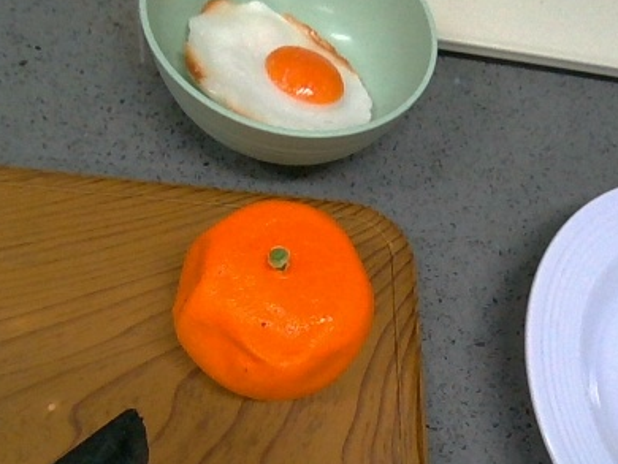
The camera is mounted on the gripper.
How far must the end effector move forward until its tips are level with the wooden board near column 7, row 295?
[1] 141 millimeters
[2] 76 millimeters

1

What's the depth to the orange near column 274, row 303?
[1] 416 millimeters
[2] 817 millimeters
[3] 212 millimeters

3

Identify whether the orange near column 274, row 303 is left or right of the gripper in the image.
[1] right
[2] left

2

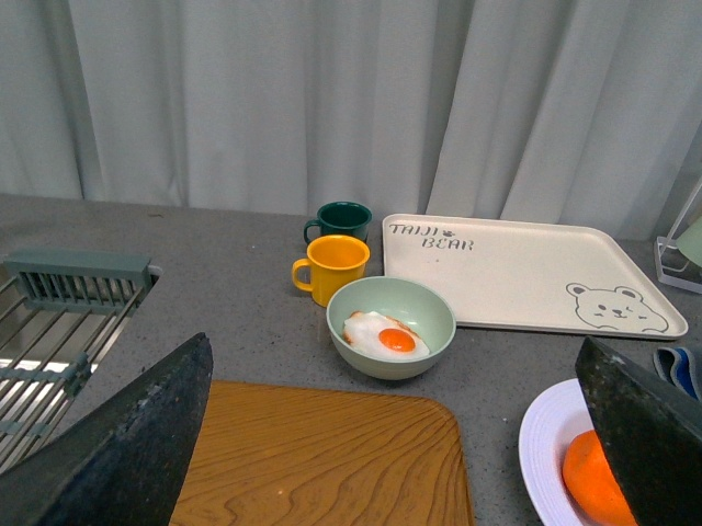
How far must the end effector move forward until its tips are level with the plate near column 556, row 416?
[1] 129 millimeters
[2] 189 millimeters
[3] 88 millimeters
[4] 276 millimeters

2

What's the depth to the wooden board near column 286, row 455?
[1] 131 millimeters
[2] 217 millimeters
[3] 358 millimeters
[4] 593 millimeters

3

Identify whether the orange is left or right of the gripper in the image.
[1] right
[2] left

1

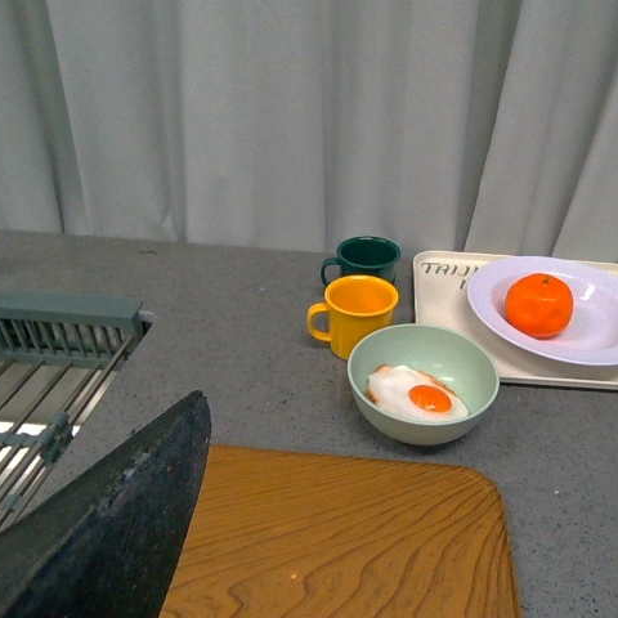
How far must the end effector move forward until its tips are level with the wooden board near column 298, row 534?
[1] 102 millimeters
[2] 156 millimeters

2

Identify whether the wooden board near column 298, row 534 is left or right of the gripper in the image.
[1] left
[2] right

1

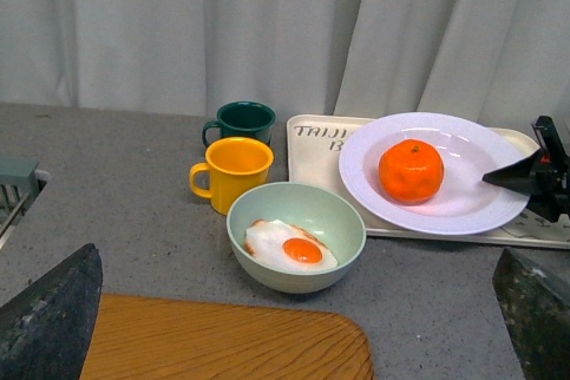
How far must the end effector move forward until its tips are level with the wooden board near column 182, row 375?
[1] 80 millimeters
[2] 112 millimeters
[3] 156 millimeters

3

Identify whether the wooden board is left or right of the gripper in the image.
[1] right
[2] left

2

